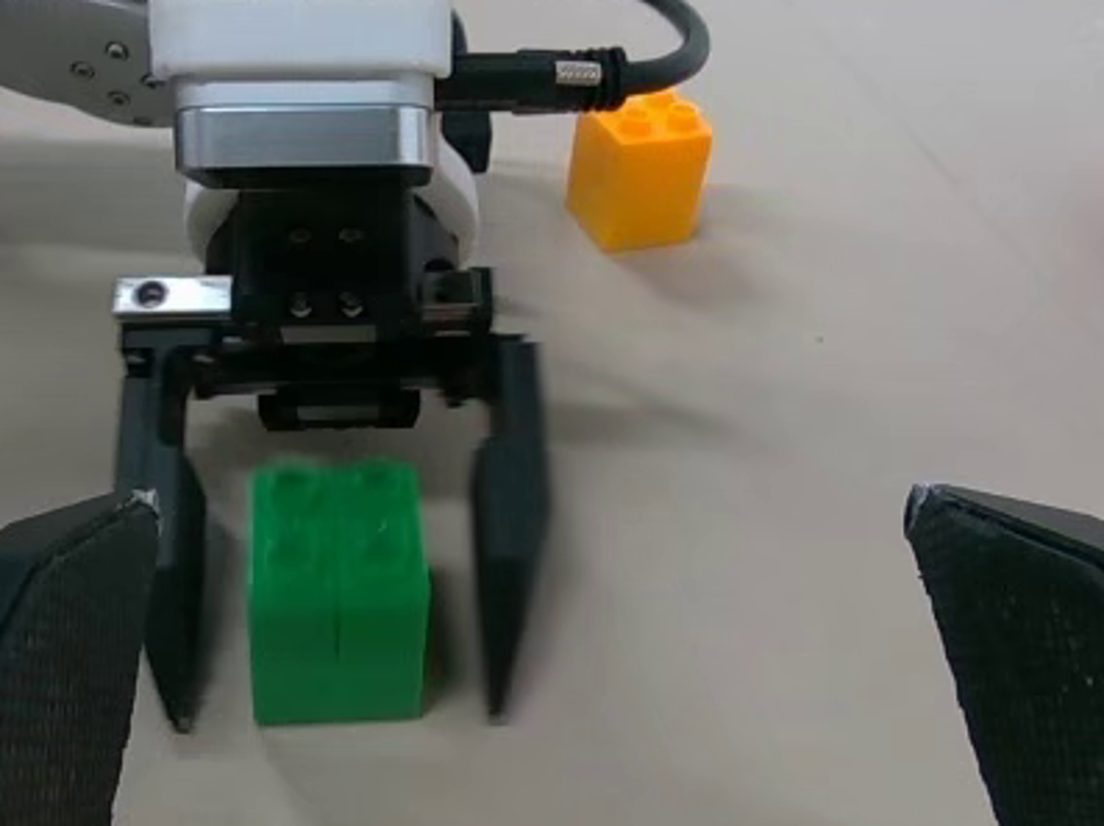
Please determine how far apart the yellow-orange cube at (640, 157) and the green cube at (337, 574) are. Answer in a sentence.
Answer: The segment joining the yellow-orange cube at (640, 157) and the green cube at (337, 574) has a length of 18.6 cm.
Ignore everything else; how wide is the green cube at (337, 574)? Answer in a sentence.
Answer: Measured across, the green cube at (337, 574) comes to 3.2 cm.
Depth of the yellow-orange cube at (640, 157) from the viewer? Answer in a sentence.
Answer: The yellow-orange cube at (640, 157) sits 33.0 cm from the camera.
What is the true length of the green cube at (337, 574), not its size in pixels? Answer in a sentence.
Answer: The overall length of the green cube at (337, 574) works out to 4.9 cm.
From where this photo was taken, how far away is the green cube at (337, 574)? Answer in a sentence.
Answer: As far as I can tell, the green cube at (337, 574) is 19.8 cm from the camera.
